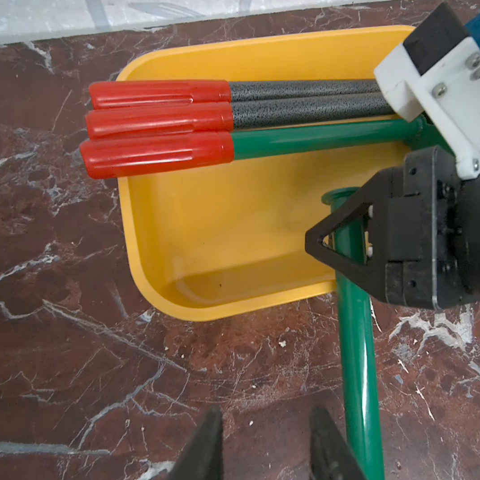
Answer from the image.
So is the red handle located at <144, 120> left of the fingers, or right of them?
Left.
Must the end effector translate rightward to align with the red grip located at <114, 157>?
No.
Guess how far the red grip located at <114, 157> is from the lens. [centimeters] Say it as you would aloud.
Twenty-one centimetres.
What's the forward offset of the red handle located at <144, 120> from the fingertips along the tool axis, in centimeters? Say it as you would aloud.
Nineteen centimetres.
